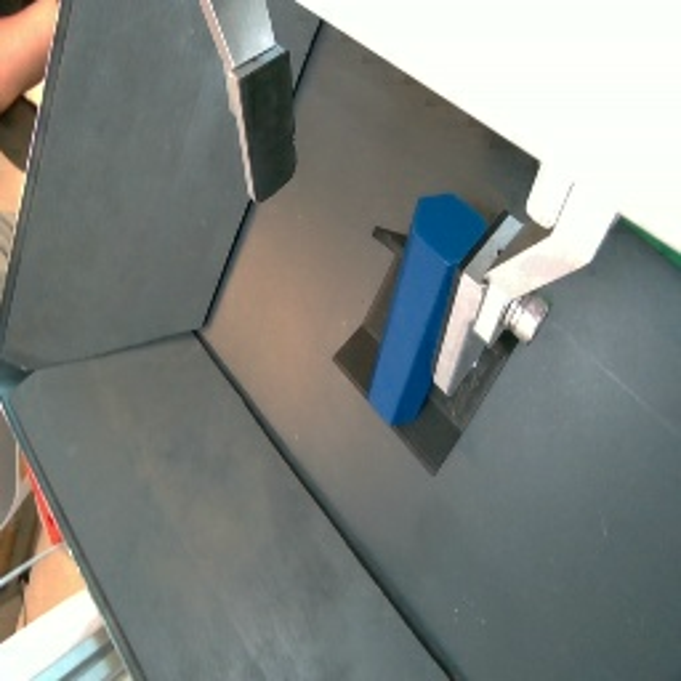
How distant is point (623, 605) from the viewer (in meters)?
0.319

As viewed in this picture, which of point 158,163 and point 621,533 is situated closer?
point 621,533

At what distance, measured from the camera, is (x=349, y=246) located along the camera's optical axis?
41.2cm

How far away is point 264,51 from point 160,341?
16.92 inches

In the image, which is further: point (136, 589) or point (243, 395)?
point (243, 395)

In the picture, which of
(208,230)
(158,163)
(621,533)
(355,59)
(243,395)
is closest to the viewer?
(621,533)

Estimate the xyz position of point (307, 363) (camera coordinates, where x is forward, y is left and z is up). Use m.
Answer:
(0.447, 0.028, -0.018)

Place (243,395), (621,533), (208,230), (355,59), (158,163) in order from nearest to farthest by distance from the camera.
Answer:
(621,533)
(355,59)
(158,163)
(208,230)
(243,395)

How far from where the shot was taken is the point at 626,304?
304 millimetres

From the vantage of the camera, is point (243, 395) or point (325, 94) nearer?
point (325, 94)

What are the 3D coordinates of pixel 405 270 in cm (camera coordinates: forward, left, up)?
(26.6, -4.7, 3.4)

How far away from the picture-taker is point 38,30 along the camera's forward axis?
64.2 centimetres

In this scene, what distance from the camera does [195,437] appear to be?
1.540ft

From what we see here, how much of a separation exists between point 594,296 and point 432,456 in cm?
15.7

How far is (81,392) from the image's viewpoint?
491 mm

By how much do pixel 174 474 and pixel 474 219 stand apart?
1.203 feet

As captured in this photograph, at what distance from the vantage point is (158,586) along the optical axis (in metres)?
0.412

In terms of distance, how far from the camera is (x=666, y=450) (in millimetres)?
299

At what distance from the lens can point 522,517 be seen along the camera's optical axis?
13.81 inches

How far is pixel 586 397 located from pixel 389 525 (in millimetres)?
198

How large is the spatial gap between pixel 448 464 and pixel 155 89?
1.285 ft

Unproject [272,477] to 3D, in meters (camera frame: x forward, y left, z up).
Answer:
(0.452, 0.066, -0.112)

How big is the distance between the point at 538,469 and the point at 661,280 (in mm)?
138
